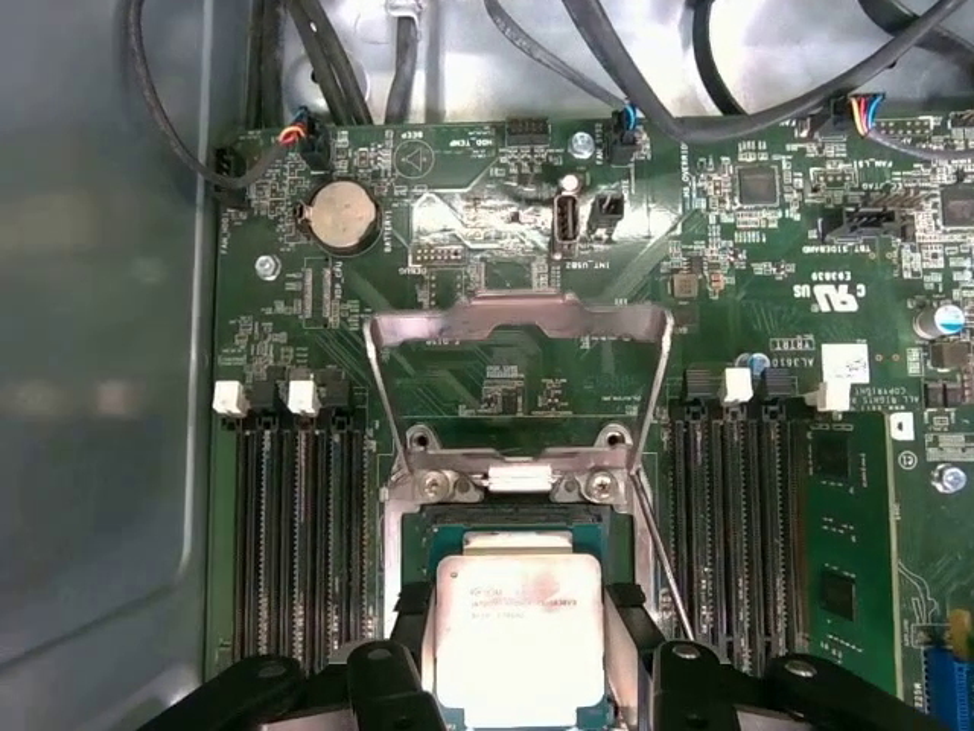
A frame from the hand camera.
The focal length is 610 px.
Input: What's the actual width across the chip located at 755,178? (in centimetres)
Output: 1.1
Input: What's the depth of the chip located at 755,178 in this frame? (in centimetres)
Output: 17.7
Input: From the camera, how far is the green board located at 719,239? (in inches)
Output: 6.9
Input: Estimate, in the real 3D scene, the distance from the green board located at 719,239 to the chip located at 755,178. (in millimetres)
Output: 21
